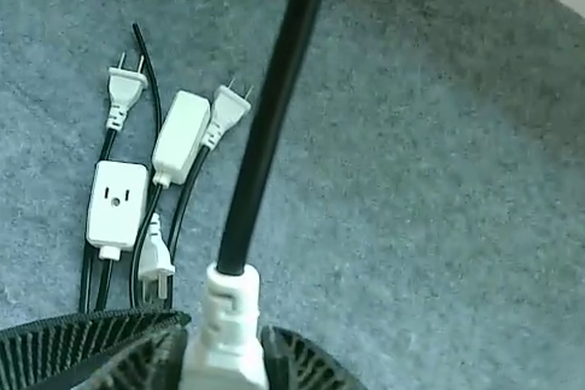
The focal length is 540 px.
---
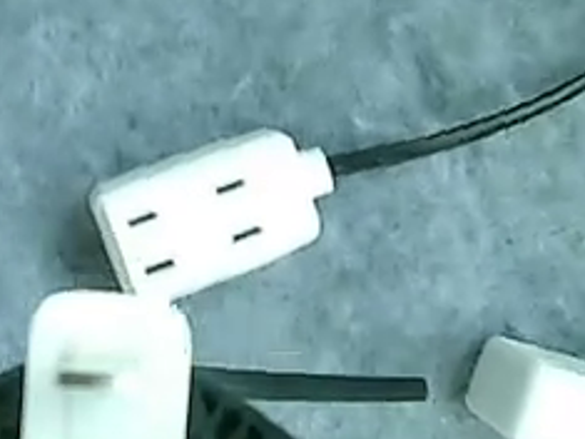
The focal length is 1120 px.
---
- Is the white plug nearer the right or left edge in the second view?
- left
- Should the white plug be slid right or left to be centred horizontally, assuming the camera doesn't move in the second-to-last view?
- right
